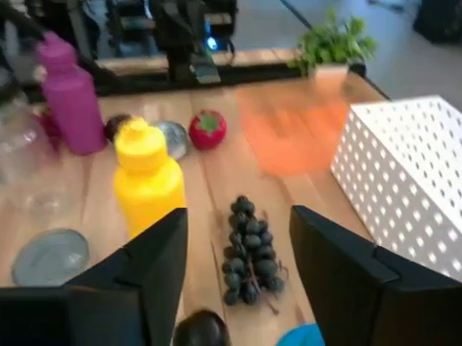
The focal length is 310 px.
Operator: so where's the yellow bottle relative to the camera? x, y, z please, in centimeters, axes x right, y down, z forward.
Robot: (-6.6, 0.8, 30.3)
